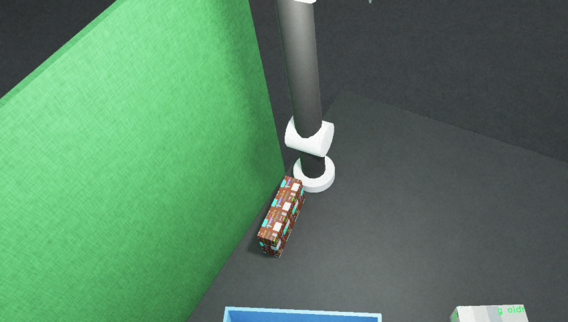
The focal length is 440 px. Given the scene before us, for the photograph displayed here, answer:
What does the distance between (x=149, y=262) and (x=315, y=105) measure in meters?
0.740

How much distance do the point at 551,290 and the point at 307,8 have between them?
766 mm

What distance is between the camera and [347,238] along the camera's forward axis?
1042 millimetres

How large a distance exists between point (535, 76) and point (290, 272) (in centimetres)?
179.6

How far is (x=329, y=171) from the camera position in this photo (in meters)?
1.116

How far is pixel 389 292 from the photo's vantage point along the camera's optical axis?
3.141 ft

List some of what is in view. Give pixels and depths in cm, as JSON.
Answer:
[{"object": "box", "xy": [281, 217], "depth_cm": 99.4}]

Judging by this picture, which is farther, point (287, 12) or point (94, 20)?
point (94, 20)

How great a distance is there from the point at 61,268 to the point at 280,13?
755 millimetres

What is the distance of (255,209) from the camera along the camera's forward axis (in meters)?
1.838

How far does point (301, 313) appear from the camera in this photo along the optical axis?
2.743ft

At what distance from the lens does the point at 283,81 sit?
2.336 metres

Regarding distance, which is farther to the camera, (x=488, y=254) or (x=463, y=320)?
(x=488, y=254)

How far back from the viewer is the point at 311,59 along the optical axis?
2.619 feet

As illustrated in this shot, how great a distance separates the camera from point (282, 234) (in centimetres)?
100.7

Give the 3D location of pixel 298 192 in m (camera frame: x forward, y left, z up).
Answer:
(1.044, -0.034, -0.074)

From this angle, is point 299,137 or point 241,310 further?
point 299,137

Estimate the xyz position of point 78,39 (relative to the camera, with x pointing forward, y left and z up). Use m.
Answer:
(0.832, 0.391, 0.230)
